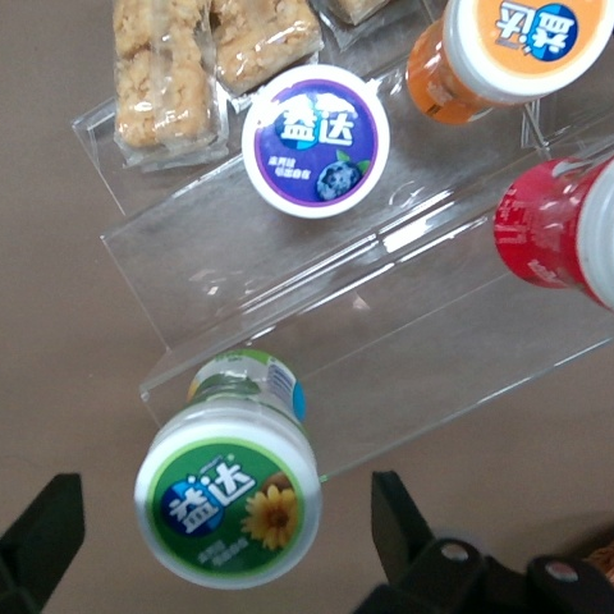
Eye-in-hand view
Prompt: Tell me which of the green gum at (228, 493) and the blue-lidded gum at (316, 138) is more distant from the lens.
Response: blue-lidded gum

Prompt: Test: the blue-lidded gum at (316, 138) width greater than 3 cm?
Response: Yes.

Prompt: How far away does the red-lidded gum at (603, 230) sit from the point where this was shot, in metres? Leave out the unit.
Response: 0.128

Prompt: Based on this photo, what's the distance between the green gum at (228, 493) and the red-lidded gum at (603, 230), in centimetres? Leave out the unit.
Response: 12.3

